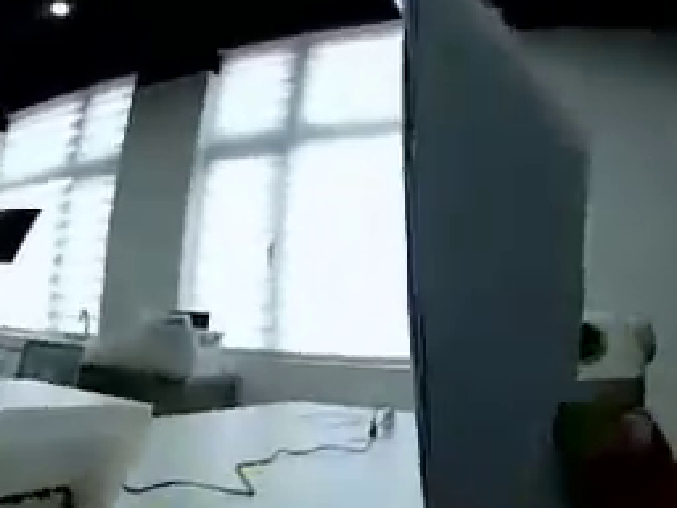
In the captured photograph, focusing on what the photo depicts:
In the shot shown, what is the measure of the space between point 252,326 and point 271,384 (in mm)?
321

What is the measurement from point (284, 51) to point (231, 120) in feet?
1.665

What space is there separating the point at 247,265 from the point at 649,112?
2173 mm

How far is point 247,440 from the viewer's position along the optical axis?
1.228m

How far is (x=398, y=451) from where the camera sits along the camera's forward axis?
1.174m

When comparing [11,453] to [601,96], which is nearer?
[11,453]

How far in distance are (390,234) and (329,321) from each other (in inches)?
20.21

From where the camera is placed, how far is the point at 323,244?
109.79 inches

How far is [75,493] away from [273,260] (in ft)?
7.585

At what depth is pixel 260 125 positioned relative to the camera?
309.1 centimetres

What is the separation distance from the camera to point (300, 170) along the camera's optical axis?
292.6cm

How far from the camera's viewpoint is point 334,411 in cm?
184.5

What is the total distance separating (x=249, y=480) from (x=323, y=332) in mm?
1842

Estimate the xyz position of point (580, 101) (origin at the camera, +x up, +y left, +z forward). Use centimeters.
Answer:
(75.0, -113.4, 242.4)

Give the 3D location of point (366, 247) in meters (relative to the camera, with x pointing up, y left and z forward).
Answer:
(0.032, -0.134, 2.699)

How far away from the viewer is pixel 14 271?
3730 mm

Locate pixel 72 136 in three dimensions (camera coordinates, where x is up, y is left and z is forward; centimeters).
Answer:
(88.4, 199.7, 375.1)

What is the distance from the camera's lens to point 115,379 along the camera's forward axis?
2.572 metres

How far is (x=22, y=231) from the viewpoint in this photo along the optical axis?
8.210 feet

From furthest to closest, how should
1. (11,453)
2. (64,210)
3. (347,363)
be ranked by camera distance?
(64,210)
(347,363)
(11,453)

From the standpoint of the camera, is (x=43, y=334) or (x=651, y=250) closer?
(x=651, y=250)

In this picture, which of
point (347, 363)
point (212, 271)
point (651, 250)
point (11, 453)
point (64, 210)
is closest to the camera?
point (11, 453)

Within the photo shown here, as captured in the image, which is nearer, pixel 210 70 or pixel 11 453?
pixel 11 453
